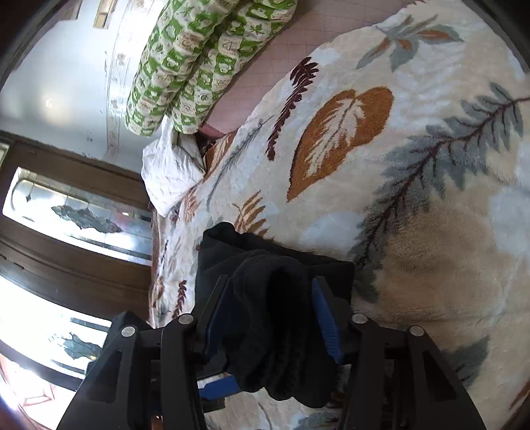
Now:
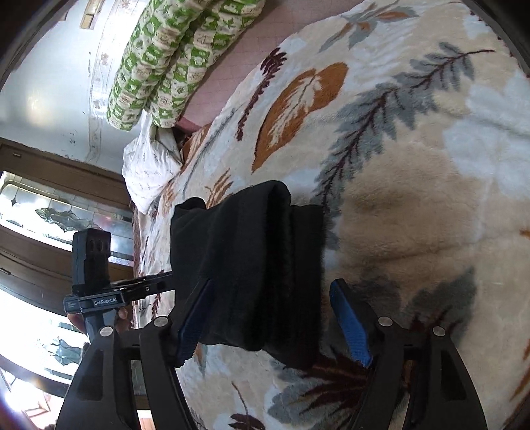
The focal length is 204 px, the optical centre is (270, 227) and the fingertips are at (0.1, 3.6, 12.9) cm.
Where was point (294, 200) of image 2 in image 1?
[336, 245]
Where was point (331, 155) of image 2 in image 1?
[376, 202]
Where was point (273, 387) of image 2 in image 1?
[300, 411]
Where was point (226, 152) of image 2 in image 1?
[256, 170]
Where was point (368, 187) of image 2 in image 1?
[412, 247]
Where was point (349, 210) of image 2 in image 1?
[391, 267]
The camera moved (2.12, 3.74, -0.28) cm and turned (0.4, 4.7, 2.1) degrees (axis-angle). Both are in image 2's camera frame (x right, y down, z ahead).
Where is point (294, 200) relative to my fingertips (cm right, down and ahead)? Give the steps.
Same point in image 1: (336, 245)
Lens distortion: small
Without the rotation = (336, 245) rotated by (-0.4, -4.7, -2.1) degrees = (319, 244)
Disparity in y = 244 - 200 = 44 px
Pixels from centre = 244 - 227 = 17 px
Depth = (focal length · move down - pixels from centre · move ahead) / disparity = (204 · 3.74 - 17 · (-0.28)) / 44 = (762.96 - (-4.76)) / 44 = 767.72 / 44 = 17.4 cm
Right of the camera = (x - centre x) · depth / focal length = (294 - 270) · 17.4 / 204 = 2.0 cm
Down from the camera = (y - centre y) · depth / focal length = (200 - 227) · 17.4 / 204 = -2.3 cm
From the fingertips = (right, down, depth) - fingertips = (2.0, -2.3, 17.4) - (0.1, 3.6, 12.9) = (1.9, -5.9, 4.5) cm
Between the fingers? no
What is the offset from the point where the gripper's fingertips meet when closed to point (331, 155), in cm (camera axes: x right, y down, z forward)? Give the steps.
Same point in image 1: (376, 202)
Lens distortion: significant, but it mostly cancels in the depth
Without the rotation = (376, 202) rotated by (-0.4, -4.7, -2.1) degrees = (355, 201)
Disparity in y = 201 - 155 = 46 px
Pixels from centre = 201 - 227 = -26 px
Depth = (focal length · move down - pixels from centre · move ahead) / disparity = (204 · 3.74 - (-26) · (-0.28)) / 46 = (762.96 - 7.28) / 46 = 755.68 / 46 = 16.4 cm
Right of the camera ≈ 5.3 cm
Down from the camera ≈ -6.2 cm
From the fingertips = (right, down, depth) - fingertips = (5.3, -6.2, 16.4) - (0.1, 3.6, 12.9) = (5.2, -9.8, 3.5) cm
Between the fingers? no
